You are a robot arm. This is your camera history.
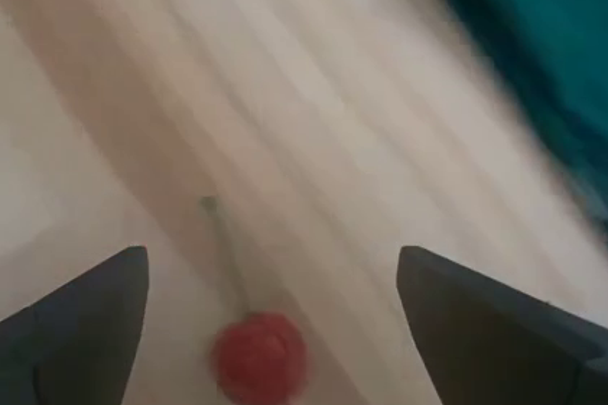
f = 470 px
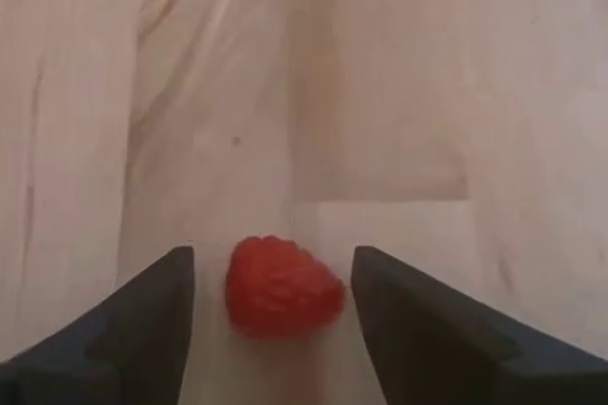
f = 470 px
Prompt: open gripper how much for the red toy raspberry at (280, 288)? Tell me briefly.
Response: Something like 28 mm.

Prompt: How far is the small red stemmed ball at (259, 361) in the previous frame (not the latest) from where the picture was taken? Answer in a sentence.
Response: The camera is 130 mm from the small red stemmed ball at (259, 361) in the previous frame (not the latest).

